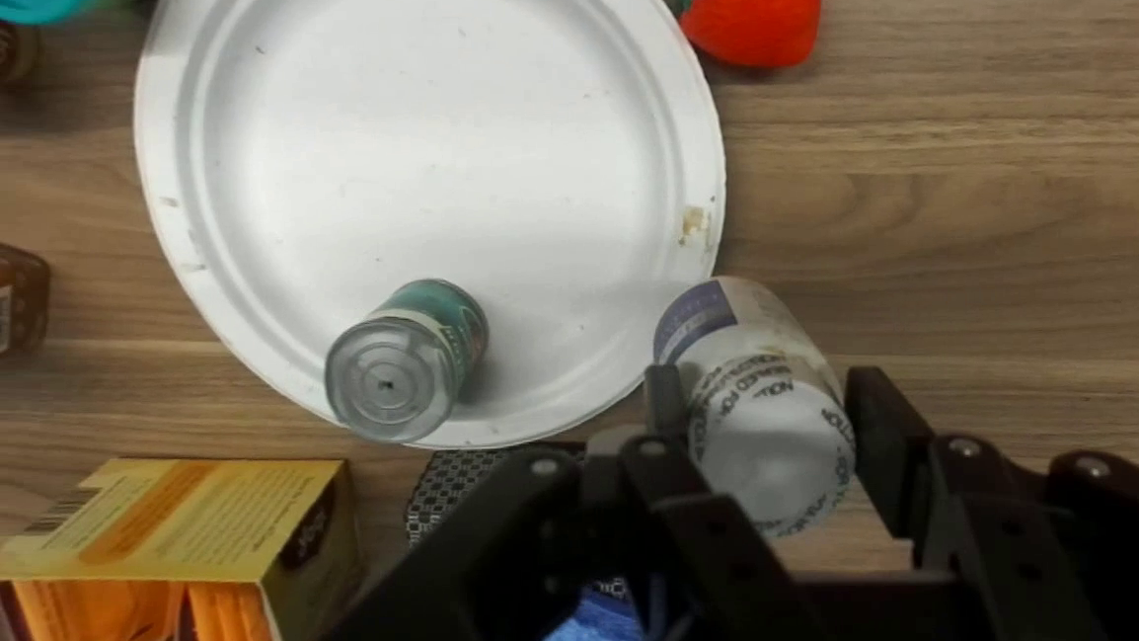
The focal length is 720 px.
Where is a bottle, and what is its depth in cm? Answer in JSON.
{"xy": [24, 271], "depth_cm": 29.5}
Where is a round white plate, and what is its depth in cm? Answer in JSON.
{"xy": [427, 115], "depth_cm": 27.8}
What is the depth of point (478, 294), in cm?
30.3
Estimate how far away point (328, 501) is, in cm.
31.6
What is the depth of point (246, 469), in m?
0.327
